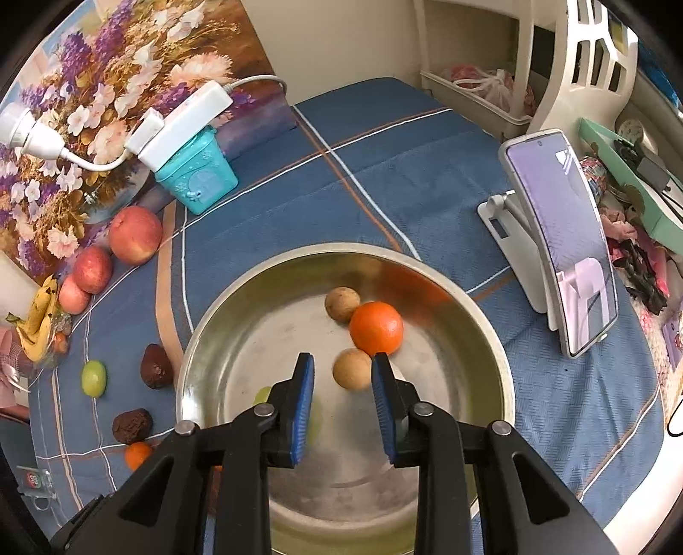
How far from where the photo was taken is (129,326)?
0.776 ft

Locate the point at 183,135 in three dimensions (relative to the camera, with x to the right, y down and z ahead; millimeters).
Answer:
(-163, -164, 199)

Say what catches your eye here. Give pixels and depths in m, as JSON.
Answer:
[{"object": "orange", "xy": [377, 328], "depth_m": 0.157}, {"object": "round tan fruit", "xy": [352, 369], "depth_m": 0.158}, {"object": "stand", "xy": [519, 258], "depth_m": 0.177}, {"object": "bowl", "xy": [205, 325], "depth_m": 0.181}]

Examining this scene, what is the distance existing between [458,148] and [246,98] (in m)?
0.269

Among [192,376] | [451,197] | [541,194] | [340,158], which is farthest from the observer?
[340,158]

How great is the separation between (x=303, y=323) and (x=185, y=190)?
0.207 metres

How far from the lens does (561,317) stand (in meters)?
0.133

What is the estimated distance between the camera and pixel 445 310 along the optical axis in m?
0.158

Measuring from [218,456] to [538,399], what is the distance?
19.8 centimetres

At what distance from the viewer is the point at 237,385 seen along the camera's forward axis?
0.622 feet

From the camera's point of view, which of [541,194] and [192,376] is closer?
[541,194]

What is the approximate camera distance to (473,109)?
0.290m

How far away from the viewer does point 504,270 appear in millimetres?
180

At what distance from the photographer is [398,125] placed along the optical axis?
0.890 ft

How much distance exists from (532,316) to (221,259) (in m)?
0.276

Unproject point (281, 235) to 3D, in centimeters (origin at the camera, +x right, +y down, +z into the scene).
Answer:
(-5.4, -5.3, 23.0)

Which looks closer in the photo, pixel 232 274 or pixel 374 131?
pixel 232 274

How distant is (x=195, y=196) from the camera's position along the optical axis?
0.837 ft
